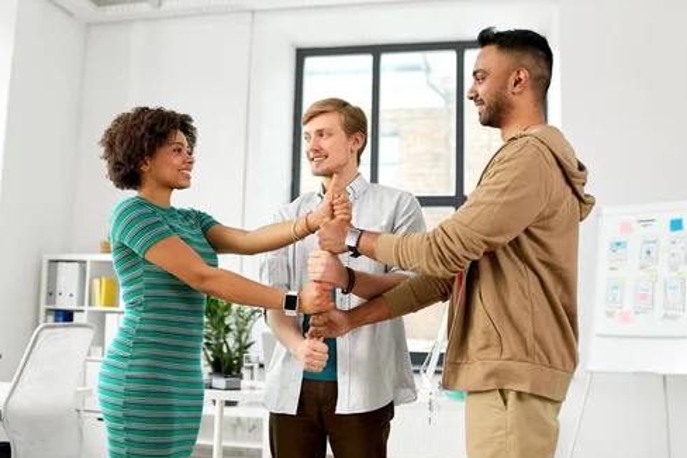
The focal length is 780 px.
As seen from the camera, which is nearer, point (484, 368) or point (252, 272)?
point (484, 368)

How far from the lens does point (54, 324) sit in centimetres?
311

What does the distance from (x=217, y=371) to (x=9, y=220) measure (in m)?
2.59

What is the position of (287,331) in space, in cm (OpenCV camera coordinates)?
(-16, 29, 219)

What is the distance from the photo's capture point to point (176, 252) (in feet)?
6.12

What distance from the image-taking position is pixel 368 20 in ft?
20.6

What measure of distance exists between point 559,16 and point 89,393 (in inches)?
169

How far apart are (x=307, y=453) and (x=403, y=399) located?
0.30 meters

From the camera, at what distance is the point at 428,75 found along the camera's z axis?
677 cm

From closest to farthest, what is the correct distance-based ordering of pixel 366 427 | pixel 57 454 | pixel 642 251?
pixel 366 427
pixel 57 454
pixel 642 251

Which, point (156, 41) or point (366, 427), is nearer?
point (366, 427)

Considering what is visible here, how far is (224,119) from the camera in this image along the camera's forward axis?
20.7 feet

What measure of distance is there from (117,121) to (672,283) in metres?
3.84

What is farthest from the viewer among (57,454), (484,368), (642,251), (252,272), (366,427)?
(252,272)

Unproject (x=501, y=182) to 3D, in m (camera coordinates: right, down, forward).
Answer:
(0.35, -0.10, 1.74)

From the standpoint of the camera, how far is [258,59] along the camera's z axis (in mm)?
6328

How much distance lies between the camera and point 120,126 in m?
2.02

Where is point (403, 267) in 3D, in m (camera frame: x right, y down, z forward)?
(0.15, 0.09, 1.90)

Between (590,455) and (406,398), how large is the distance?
3741 millimetres

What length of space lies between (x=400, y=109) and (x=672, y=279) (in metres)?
2.82

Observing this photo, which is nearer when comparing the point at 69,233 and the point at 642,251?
the point at 642,251

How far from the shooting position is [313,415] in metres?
2.14

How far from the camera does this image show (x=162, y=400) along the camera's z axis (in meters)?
1.84
